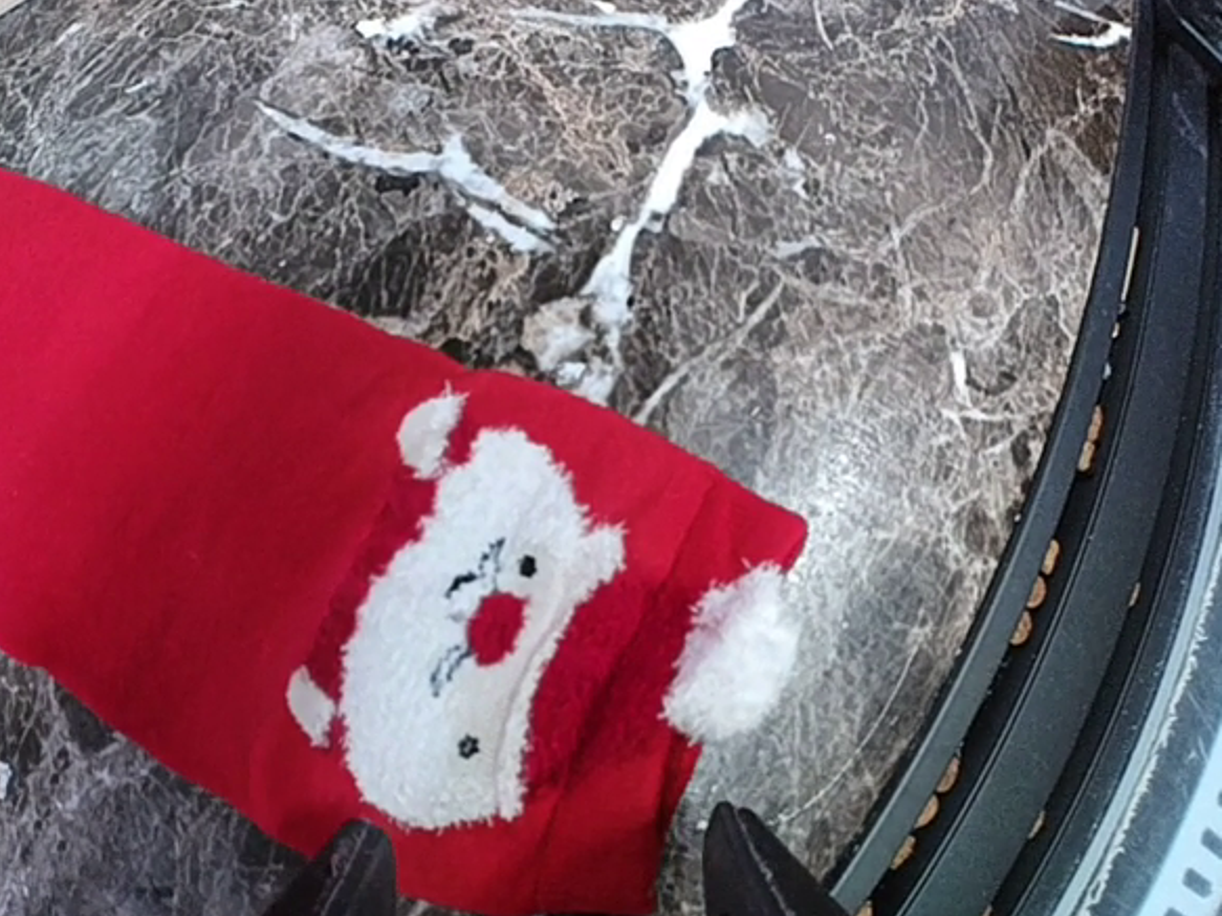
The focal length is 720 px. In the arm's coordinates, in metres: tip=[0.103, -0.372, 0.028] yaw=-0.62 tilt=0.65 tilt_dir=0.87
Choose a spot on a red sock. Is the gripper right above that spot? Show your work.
Red sock: pixel (399, 590)
Spot straight below the gripper: (543, 818)
Error right in the image ~ -0.022 m
Error up in the image ~ 0.037 m
Image right, in the arm's axes = (cos(yaw), sin(yaw)) = (cos(-0.62), sin(-0.62)) = (0.814, -0.581)
Image up, in the arm's axes = (-sin(yaw), cos(yaw)) = (0.581, 0.814)
Move = error right * image right + error up * image up = -0.022 * (0.814, -0.581) + 0.037 * (0.581, 0.814) = (0.004, 0.043) m
New position = tip + move = (0.103, -0.372) + (0.004, 0.043) = (0.107, -0.329) m
Length of the move = sqrt(0.004**2 + 0.043**2) = 0.043 m
Lined up (within 0.02 m)? 0.043 >= 0.02, so no
